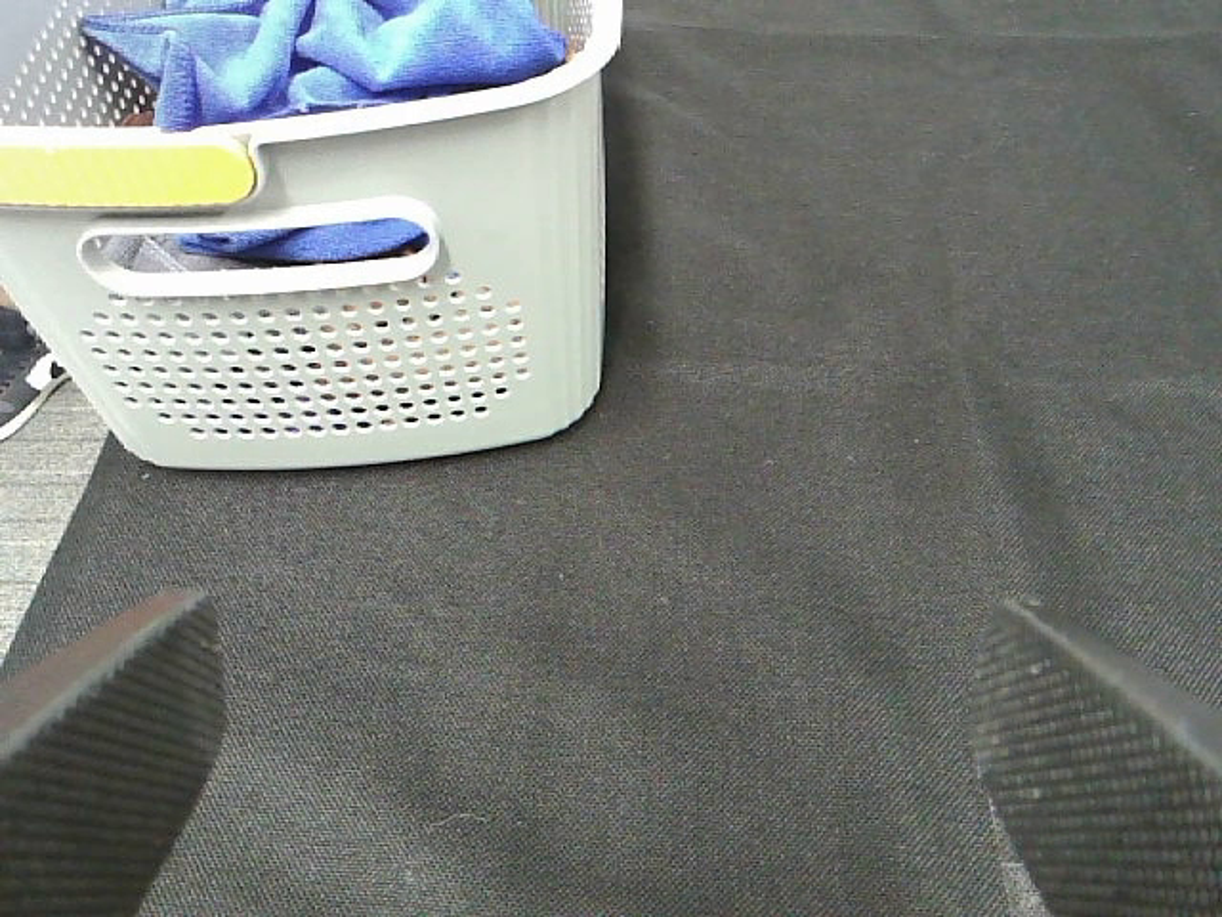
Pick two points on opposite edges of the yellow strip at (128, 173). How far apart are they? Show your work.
Actual size ≈ 2.1 cm
Opposite edges: (128, 144), (128, 209)
Size in pixels = 209 - 144 = 65 px
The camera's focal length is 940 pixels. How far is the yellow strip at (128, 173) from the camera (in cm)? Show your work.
Distance from the camera = focal length · actual size / size in pixels = 940 · 2.1 / 65 = 30.4 cm
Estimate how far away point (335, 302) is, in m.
0.353
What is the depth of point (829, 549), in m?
0.411
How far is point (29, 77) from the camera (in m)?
0.421
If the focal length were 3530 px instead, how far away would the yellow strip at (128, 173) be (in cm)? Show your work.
Distance from the camera = focal length · actual size / size in pixels = 3530 · 2.1 / 65 = 114.0 cm
